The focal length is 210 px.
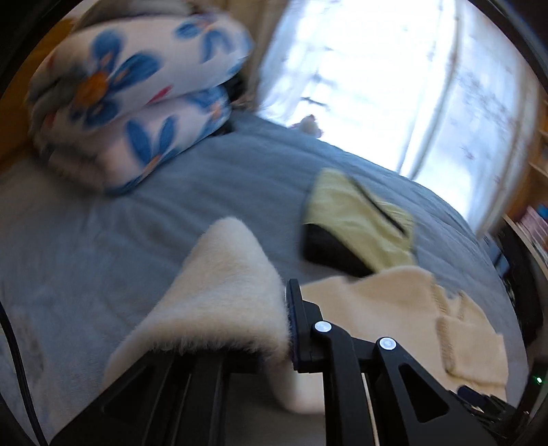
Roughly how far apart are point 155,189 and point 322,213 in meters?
0.350

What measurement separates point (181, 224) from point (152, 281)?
12.5 centimetres

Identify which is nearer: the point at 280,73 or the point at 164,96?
the point at 164,96

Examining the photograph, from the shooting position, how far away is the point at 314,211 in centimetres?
39.9

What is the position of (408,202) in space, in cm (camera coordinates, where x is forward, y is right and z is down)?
(72.4, 54.9, -12.4)

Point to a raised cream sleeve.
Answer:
(223, 292)

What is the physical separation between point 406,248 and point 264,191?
360 mm

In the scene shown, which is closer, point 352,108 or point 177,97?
point 177,97

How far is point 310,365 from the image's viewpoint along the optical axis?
64 millimetres

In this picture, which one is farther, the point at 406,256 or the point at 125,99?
the point at 406,256

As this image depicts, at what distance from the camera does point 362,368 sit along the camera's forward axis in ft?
0.206

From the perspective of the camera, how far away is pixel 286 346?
7.2 cm

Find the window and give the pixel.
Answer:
(359, 75)

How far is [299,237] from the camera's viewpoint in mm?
401

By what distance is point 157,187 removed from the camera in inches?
15.82

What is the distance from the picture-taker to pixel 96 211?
29.6 cm

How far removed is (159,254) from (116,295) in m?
0.095

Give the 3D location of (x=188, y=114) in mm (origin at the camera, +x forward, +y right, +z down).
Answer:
(455, -219, -309)

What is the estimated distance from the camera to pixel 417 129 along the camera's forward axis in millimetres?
898
